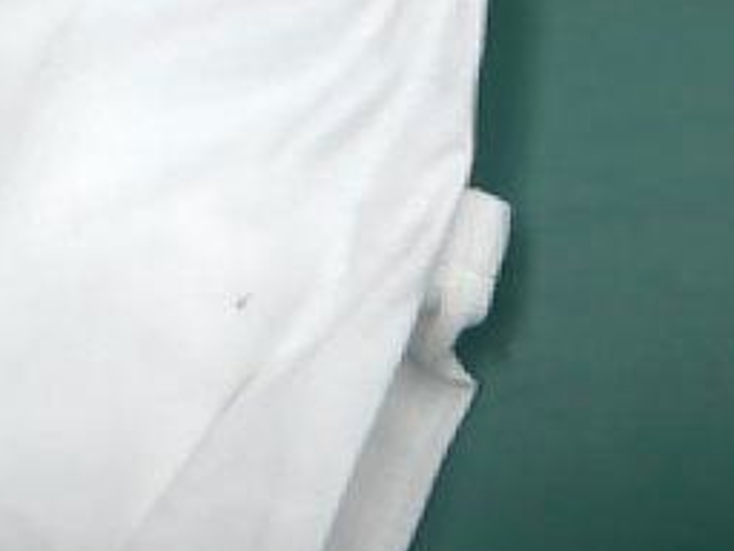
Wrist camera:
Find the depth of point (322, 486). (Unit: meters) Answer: Roughly 0.279 m.
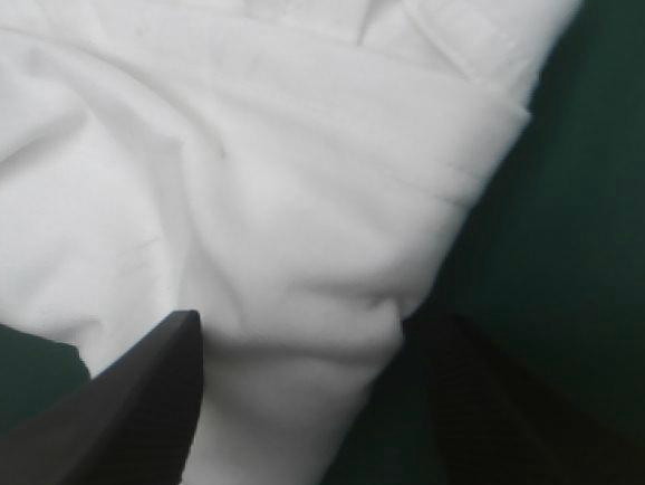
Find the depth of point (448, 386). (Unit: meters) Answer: Roughly 0.112 m.
